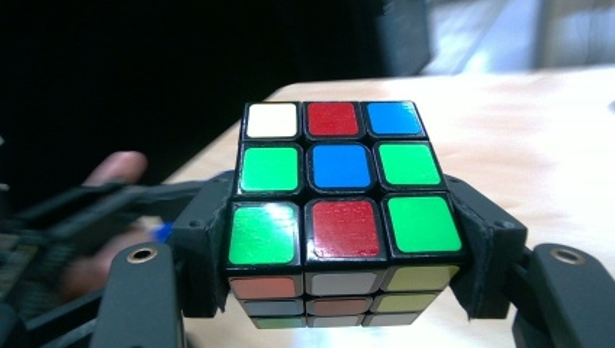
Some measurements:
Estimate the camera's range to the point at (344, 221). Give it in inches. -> 3.0 inches
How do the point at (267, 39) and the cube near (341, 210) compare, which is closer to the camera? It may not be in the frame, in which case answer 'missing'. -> The cube near (341, 210)
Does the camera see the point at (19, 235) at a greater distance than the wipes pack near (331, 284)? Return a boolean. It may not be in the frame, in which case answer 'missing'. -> missing
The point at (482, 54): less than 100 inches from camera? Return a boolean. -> True
